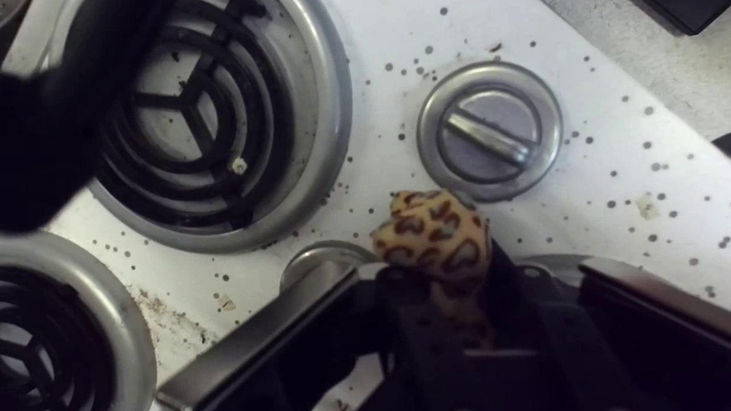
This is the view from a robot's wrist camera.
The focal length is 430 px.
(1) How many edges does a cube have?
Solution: Twelve edges
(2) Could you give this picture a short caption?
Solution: A robot's gripper reaches over a stovetop with coil burners.
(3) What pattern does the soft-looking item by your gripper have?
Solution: It has a leopard-like print of dark brown spots on tan.
(4) What is the depth value of the white worktop located at (581, 212)? [cm] Round it. Say it as you would aloud.
Solution: Eighteen centimetres
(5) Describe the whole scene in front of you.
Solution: You are looking down at a white, speckled stovetop with black coil burners on the left and a silver knob near the top. Your dark gripper comes in from the bottom of the view, with a soft-looking tan item by its fingers. There are some stains and crumbs on the stove's surface.
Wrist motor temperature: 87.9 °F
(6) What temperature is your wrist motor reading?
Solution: 87.9 °F
